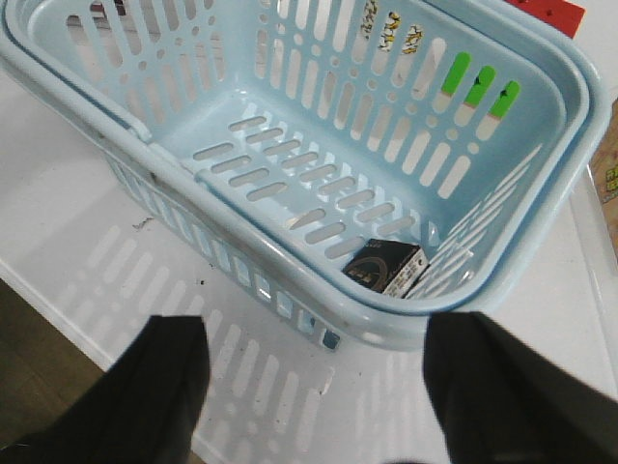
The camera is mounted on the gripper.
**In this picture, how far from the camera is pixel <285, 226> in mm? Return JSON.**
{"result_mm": 409}

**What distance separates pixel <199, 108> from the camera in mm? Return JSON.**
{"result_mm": 453}

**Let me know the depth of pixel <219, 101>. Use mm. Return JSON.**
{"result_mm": 466}

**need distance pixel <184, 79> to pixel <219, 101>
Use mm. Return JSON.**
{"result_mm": 54}

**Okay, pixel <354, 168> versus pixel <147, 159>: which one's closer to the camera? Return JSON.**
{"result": "pixel <147, 159>"}

